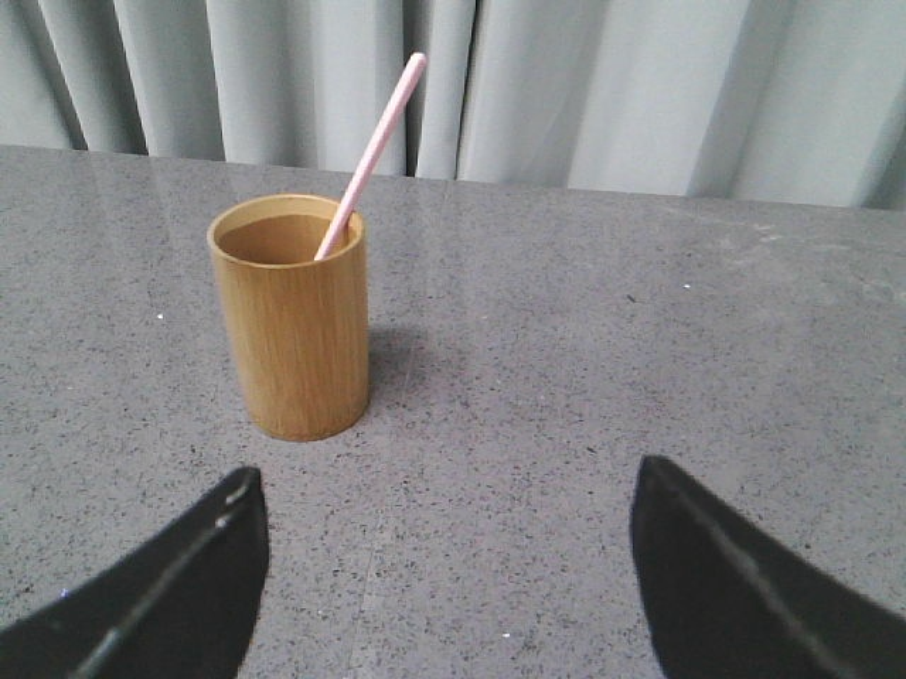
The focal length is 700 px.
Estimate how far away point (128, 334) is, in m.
0.500
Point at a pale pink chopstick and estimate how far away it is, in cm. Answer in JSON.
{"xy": [371, 154], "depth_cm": 38.4}
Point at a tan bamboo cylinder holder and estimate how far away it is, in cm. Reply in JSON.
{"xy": [293, 320], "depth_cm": 36.6}
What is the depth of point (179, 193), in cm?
66.6
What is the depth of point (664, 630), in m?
0.103
